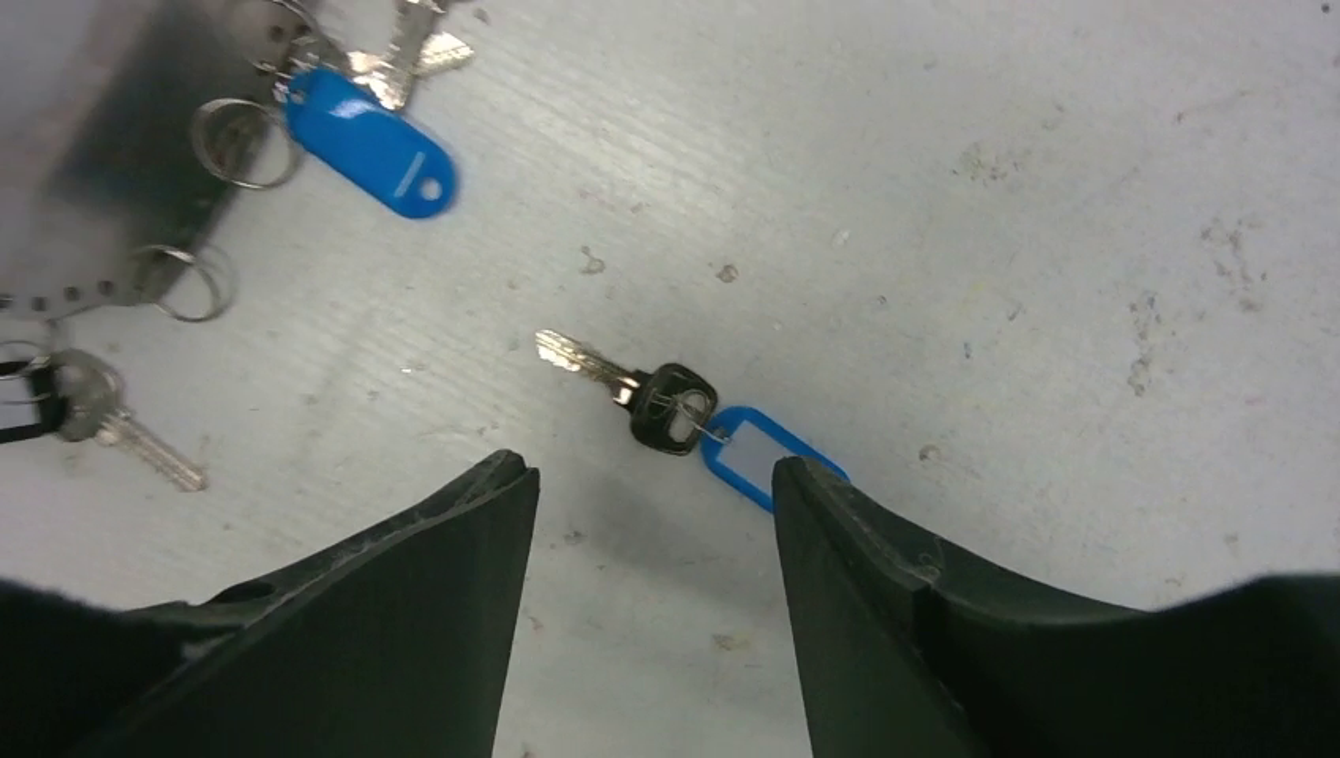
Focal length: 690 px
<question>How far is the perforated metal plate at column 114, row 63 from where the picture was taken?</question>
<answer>The camera sees the perforated metal plate at column 114, row 63 at a depth of 7.1 inches.</answer>
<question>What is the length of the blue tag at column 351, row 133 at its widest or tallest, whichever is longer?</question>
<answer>The maximum extent of the blue tag at column 351, row 133 is roughly 1.9 inches.</answer>
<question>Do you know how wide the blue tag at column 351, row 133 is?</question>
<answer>The physical width of the blue tag at column 351, row 133 comes out to 0.8 inches.</answer>
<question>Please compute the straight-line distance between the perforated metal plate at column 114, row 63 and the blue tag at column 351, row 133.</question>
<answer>Going straight from the perforated metal plate at column 114, row 63 to the blue tag at column 351, row 133 covers 2.6 inches.</answer>
